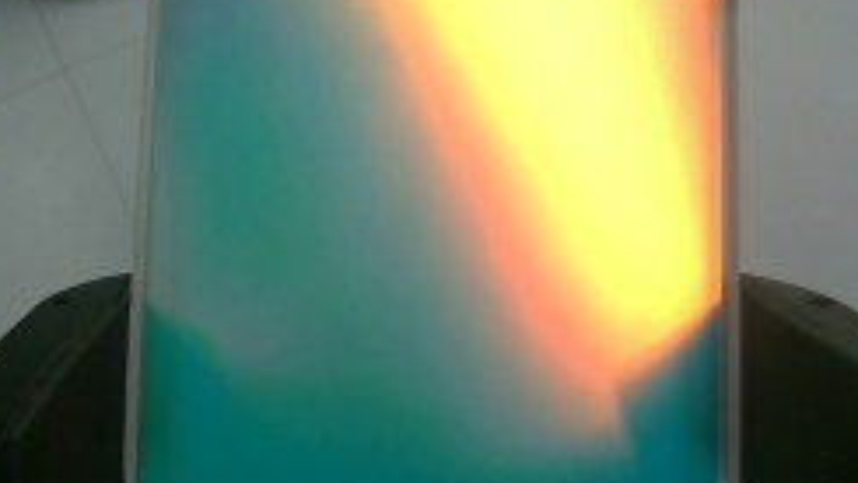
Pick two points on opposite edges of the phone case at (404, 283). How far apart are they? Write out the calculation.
Physical span ≈ 6.2 cm
Endpoints: (138, 283), (726, 283)
Apparent span = 726 - 138 = 588 px
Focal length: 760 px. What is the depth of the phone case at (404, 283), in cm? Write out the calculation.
Distance from the camera = focal length · physical span / apparent span = 760 · 6.2 / 588 = 8.0 cm
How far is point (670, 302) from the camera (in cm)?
7.9
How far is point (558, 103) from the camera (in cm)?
8.0
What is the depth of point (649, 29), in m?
0.081
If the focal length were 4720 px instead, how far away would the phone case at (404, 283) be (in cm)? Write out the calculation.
Distance from the camera = focal length · physical span / apparent span = 4720 · 6.2 / 588 = 49.8 cm
